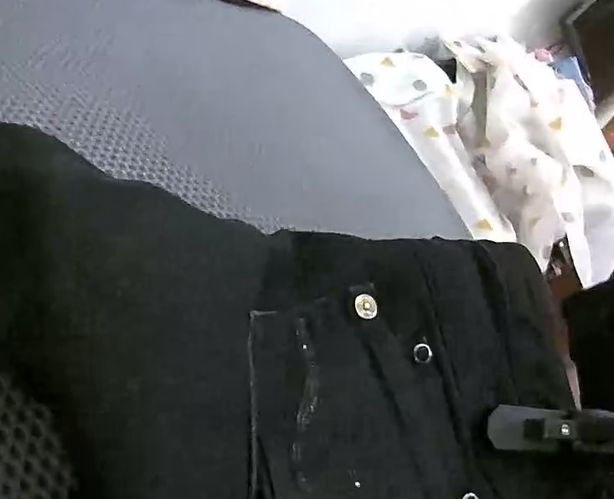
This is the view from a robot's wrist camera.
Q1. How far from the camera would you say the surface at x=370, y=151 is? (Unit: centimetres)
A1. 50.3cm.

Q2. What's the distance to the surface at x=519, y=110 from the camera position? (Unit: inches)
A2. 36.0in.

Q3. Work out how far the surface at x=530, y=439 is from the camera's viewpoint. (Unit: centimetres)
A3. 17.9cm.

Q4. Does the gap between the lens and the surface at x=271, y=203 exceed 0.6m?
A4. No.

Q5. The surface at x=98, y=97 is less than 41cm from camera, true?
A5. Yes.

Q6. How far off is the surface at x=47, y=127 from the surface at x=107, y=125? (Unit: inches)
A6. 1.5in.

